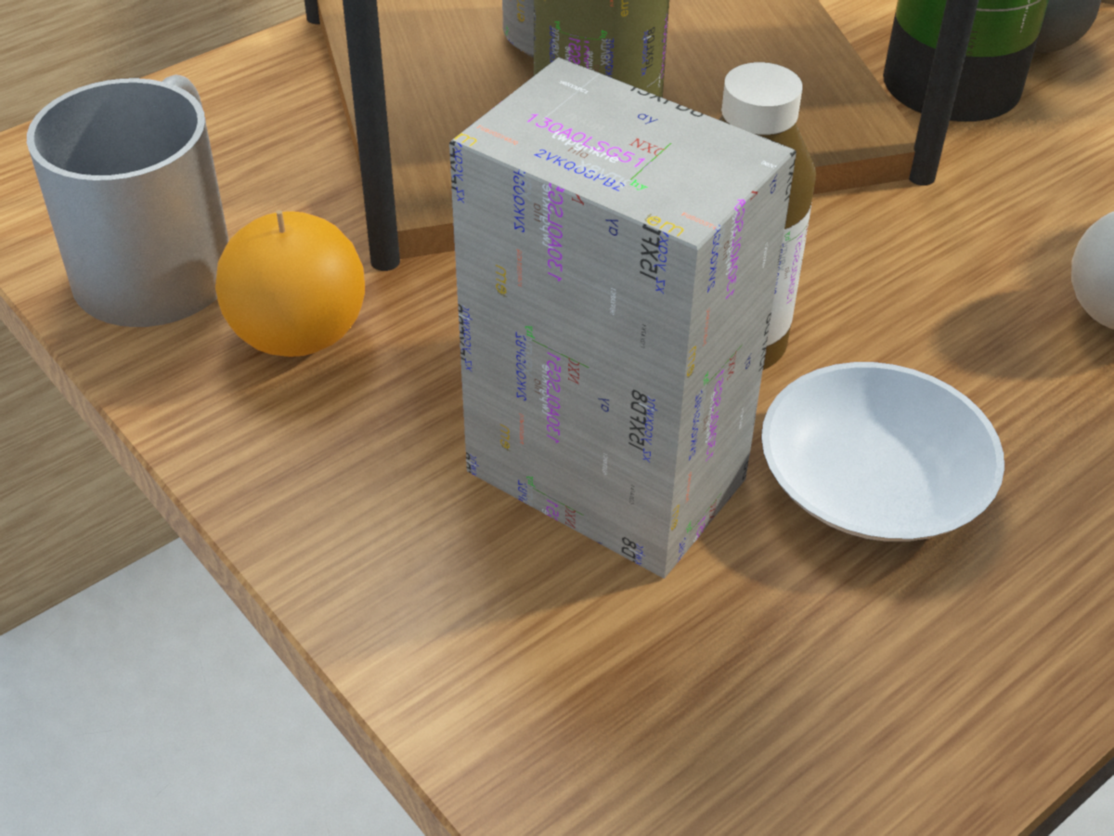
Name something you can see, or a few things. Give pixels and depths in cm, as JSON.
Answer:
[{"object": "mug", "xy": [136, 218], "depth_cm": 62.1}]

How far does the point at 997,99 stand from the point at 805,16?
0.393 ft

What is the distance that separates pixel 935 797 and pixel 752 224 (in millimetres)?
206

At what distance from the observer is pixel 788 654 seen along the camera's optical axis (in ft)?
1.78

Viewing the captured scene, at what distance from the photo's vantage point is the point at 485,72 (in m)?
0.78

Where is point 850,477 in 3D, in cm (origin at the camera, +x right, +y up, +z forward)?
(12.1, -2.5, 59.9)

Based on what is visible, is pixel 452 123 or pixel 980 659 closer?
pixel 980 659

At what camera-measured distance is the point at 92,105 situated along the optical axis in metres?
0.66

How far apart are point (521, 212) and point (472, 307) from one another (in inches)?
2.32

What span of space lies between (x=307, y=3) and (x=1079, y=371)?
47.1cm

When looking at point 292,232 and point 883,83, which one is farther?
point 883,83

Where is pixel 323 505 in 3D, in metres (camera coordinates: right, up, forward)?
(-0.095, -0.036, 0.591)

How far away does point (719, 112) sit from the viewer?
29.74 inches

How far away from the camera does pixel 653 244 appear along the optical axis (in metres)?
0.46

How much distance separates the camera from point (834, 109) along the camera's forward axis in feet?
2.49

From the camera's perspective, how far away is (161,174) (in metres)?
0.61

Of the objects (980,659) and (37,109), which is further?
(37,109)

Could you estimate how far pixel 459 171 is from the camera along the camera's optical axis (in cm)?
49.1
